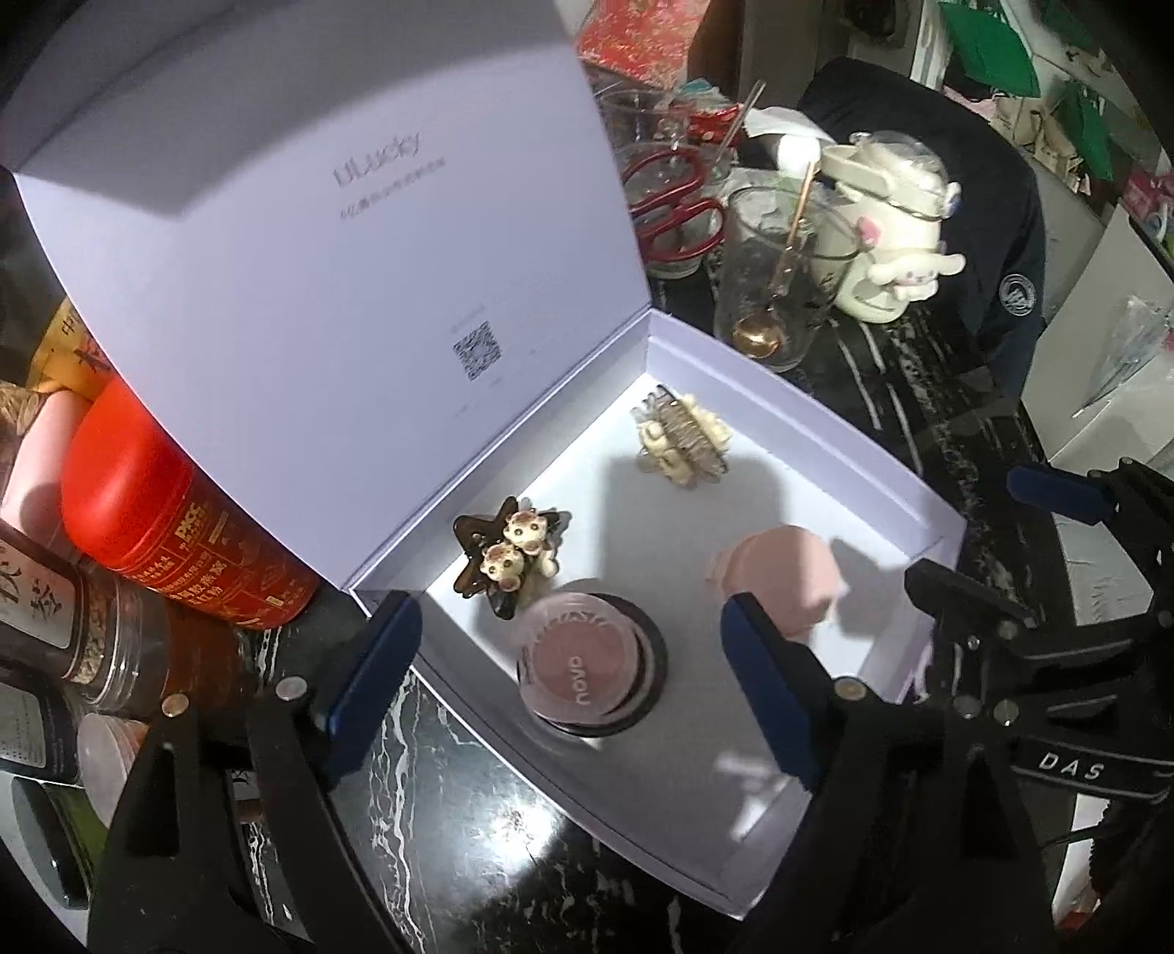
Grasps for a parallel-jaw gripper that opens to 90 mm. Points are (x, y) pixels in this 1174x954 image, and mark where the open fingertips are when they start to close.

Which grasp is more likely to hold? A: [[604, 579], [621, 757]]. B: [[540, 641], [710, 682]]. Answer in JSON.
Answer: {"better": "A", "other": "finger_hits_object"}

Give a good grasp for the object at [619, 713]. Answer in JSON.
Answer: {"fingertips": [[590, 584], [604, 754]]}

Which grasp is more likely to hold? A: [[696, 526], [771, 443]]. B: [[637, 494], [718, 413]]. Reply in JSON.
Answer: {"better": "B", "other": "slips"}

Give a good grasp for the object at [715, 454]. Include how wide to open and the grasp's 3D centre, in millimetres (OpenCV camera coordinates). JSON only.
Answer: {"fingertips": [[636, 408], [735, 492]], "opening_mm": 76, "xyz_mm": [62, -12, 246]}

